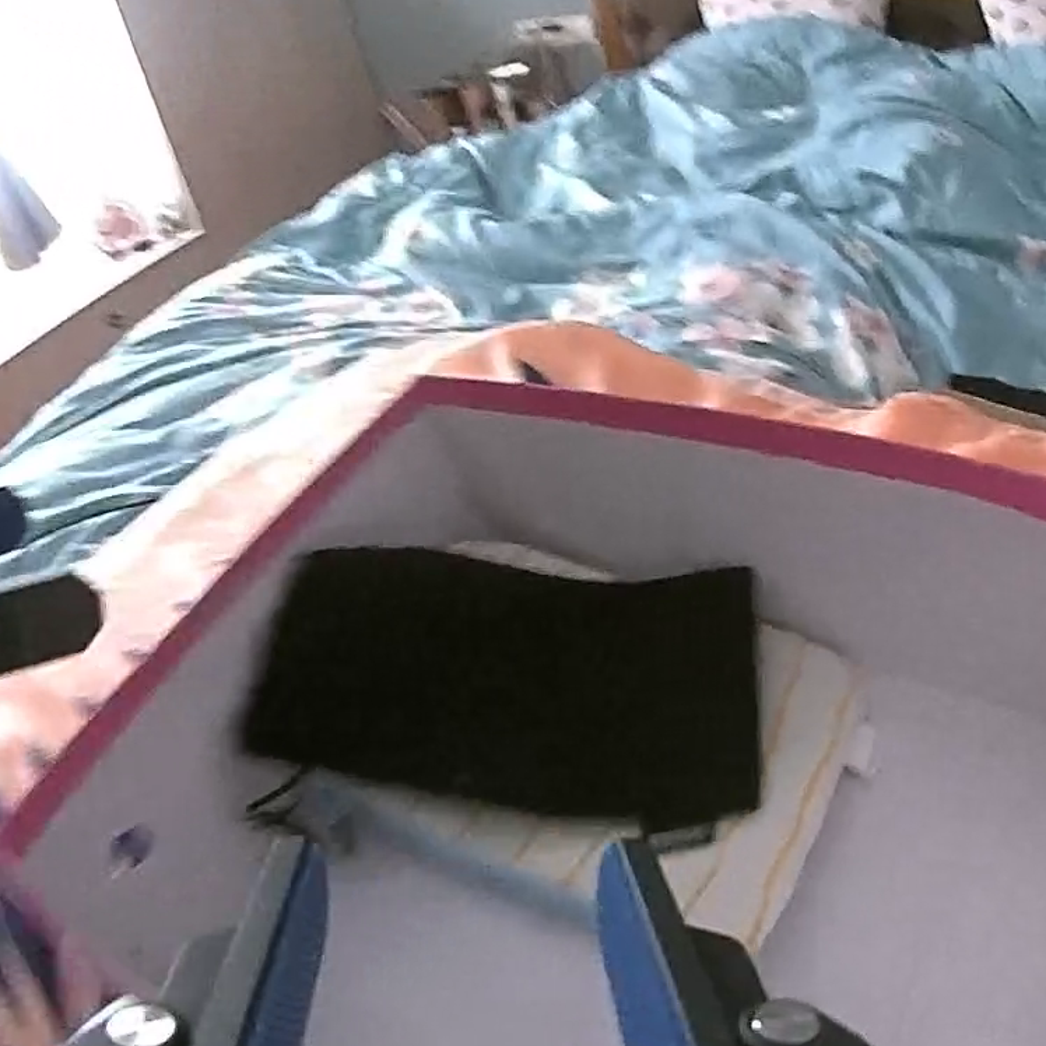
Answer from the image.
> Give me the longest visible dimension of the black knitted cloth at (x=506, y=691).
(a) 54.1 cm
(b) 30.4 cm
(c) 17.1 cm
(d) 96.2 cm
(c)
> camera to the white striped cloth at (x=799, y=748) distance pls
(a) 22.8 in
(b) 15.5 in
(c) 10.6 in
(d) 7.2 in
(c)
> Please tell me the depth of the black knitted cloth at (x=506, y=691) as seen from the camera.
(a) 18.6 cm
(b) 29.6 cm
(b)
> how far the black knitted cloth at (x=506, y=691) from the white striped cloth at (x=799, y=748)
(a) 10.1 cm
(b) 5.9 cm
(a)
